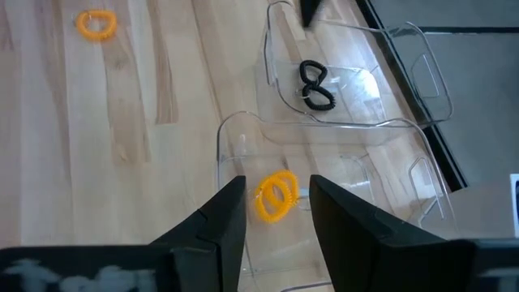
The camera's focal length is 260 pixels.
So how far away from us is the orange spring keychain in this picture? No need to be exact. -> Its depth is about 34 cm.
How much higher or lower than the tool line is the orange spring keychain, as seen by the wrist camera? No need to be exact. -> That's 13 cm down, gripper frame.
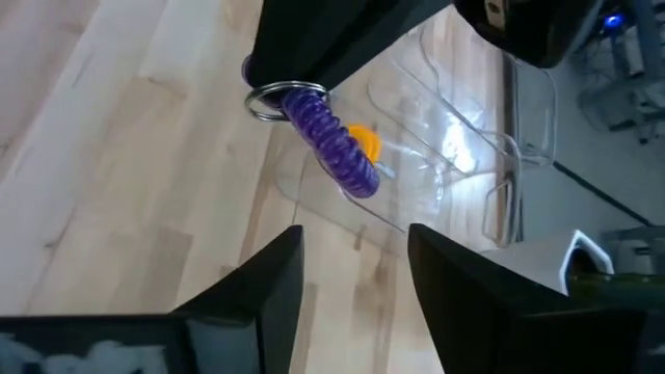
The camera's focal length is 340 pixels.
So how far away from us is the purple coil located at [335, 132] in this picture? No need to be exact. -> Its depth is about 8 cm.
How much higher or lower than the tool line is the purple coil located at [335, 132], as seen by the wrist camera? No need to be exact. -> That's 4 cm up, gripper frame.
